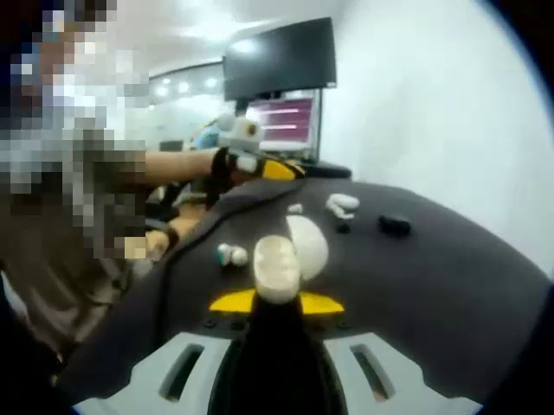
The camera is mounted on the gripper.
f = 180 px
I'd like the distance from the camera to pixel (x=227, y=299). (in mm) Leave out the unit.
94

How far is the smooth white open charging case at (x=286, y=256) from me, looking through this camera? (in mm) Leave out the unit.
101

Could you estimate how far pixel (x=201, y=68) is from the camera? (in mm) Leave out the unit.
2238

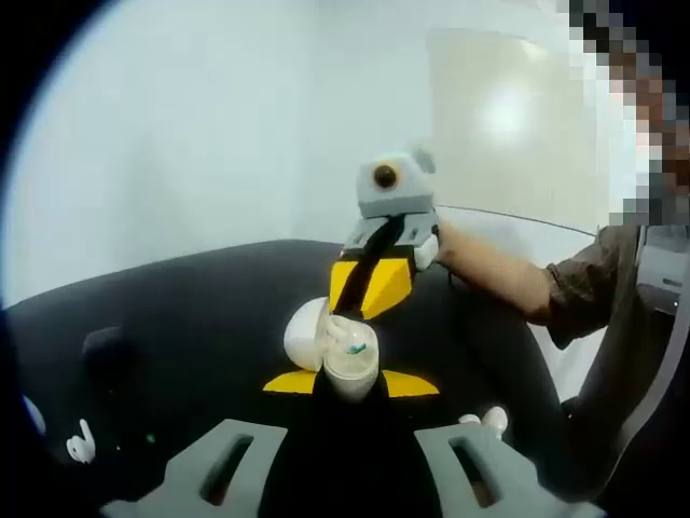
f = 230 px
I'd like the distance from the camera to the white charging case at (x=346, y=362). (in mm) Leave out the unit.
99

How far is the black table at (x=193, y=313) from me, looking through this camera? (in mm) Leave out the unit.
198

Could you estimate how far pixel (x=252, y=264) is from the camera? (in mm) Leave out the unit.
415

